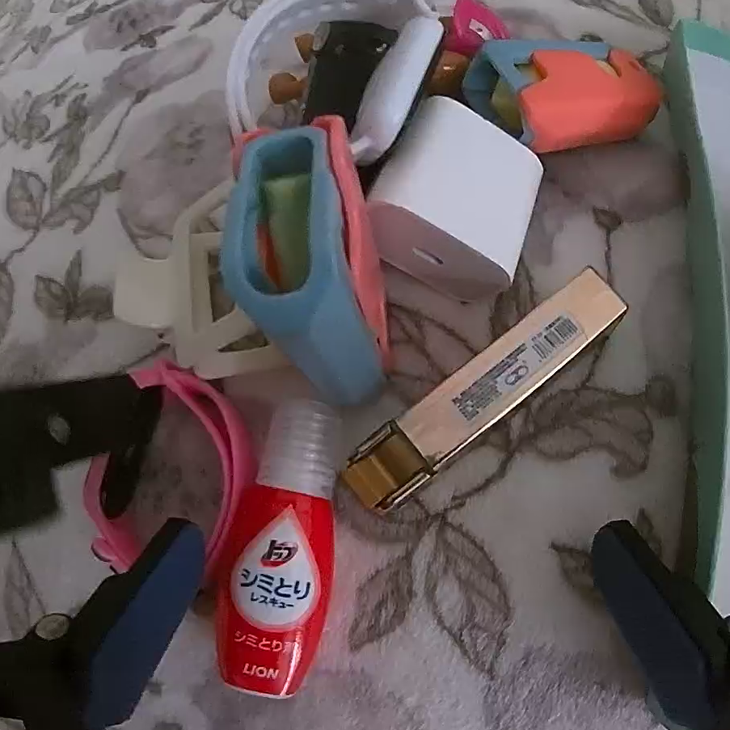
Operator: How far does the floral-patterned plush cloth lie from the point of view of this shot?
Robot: 10.9 centimetres
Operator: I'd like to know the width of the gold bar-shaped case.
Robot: 1.5 centimetres
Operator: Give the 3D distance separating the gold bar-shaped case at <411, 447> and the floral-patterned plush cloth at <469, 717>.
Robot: 7.6 centimetres
